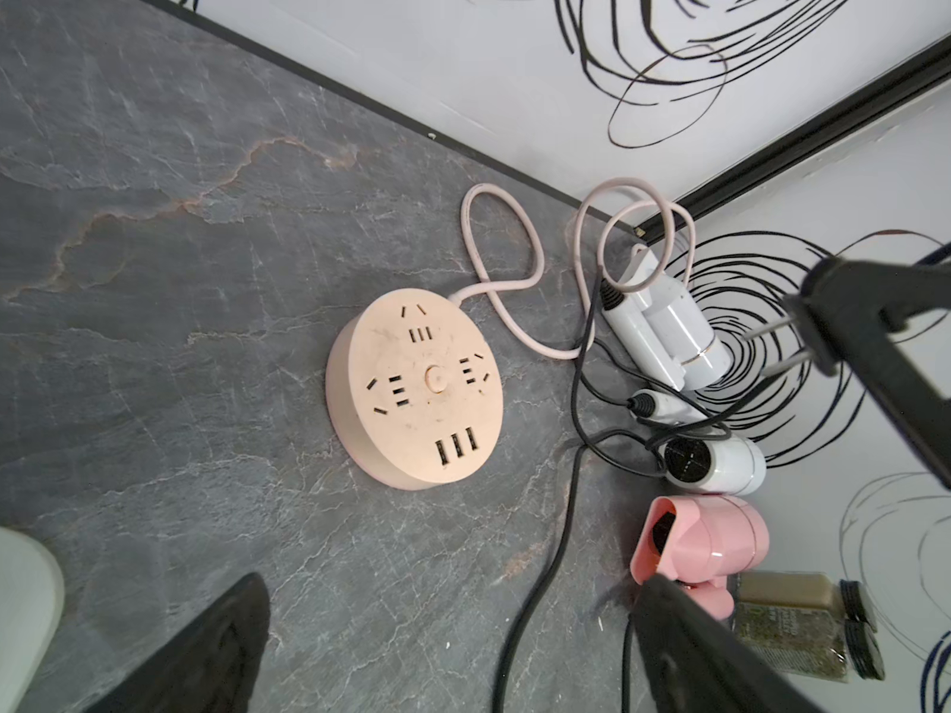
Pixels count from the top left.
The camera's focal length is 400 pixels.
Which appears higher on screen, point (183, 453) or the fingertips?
In the frame, point (183, 453) appears higher than the fingertips.
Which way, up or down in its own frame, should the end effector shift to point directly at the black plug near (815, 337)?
It's up in the gripper's frame.
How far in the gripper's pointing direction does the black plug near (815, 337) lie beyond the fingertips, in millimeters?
The black plug near (815, 337): 56 millimeters.
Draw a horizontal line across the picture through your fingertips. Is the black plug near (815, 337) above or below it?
In the picture, the black plug near (815, 337) is above the fingertips.
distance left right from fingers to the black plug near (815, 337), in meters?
That's 0.117 meters to the right.
